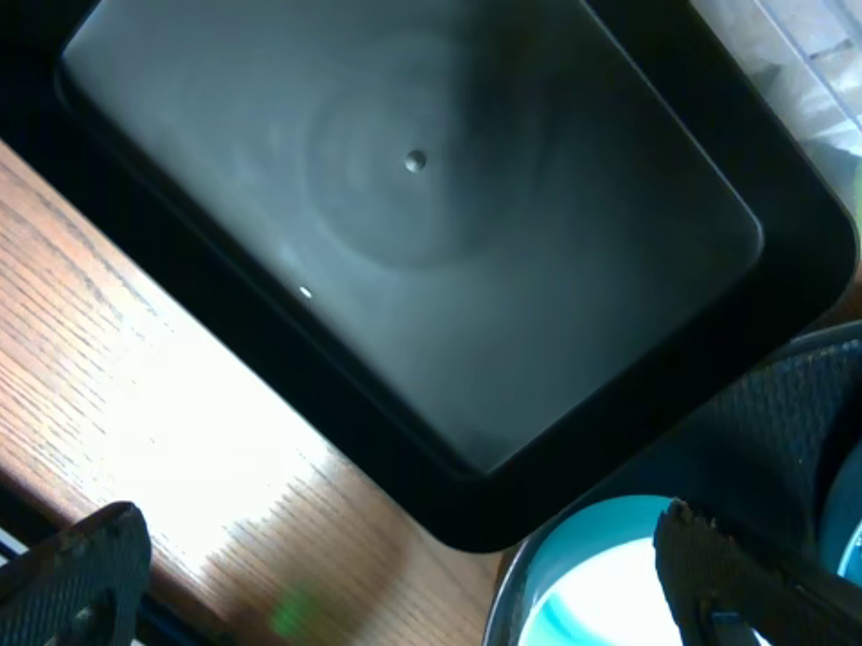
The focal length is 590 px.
What is the lateral distance, with direction, from the gripper tips to the shallow black tray at [528, 241]? A rough figure will do.
=> 5 centimeters to the right
Is the shallow black tray at [528, 241] still farther away than 27 centimeters along the line the tool tip is pointing? Write 1 for yes and 0 for no.
=> 0
